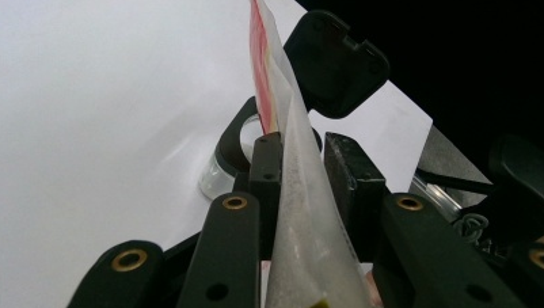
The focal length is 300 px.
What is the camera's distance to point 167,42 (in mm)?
326

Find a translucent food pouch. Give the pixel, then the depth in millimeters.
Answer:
(305, 215), 79 millimeters

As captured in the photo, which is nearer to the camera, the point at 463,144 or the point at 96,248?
the point at 96,248

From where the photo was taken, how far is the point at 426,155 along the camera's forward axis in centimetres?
141.9

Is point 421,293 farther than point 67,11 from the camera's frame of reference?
No

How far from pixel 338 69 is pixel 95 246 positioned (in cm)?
22.3

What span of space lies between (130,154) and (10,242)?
0.331ft

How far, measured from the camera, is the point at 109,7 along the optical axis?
31.4 cm

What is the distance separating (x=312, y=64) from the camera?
8.37 inches

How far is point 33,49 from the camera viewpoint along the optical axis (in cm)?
26.5

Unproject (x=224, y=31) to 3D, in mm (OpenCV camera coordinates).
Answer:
(-59, -152, 366)

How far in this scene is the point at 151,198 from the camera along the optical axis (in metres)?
0.253

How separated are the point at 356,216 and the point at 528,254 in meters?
0.038

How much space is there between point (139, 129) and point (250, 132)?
11.5 cm

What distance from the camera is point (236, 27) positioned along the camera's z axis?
14.85 inches

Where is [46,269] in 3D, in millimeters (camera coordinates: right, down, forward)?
(-158, 81, 206)

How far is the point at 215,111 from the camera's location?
31.4 cm

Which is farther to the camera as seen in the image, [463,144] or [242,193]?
[463,144]
